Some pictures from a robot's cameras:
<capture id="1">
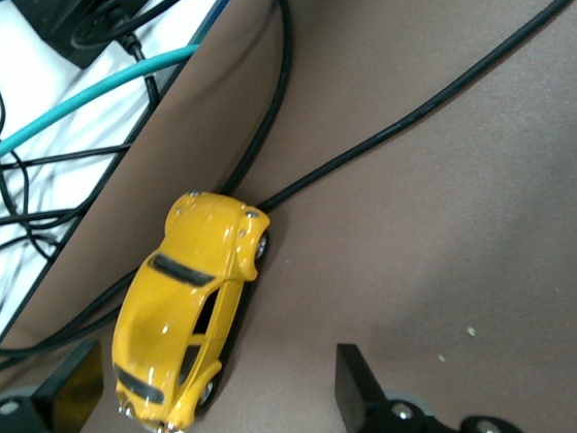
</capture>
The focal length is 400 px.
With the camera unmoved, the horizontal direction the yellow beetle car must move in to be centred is right.
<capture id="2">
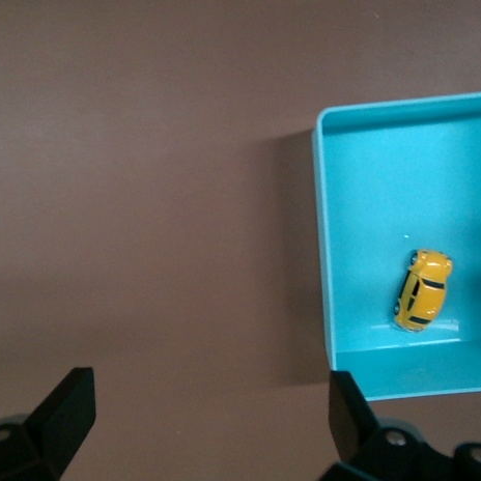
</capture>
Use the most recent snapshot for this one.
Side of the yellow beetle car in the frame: right.
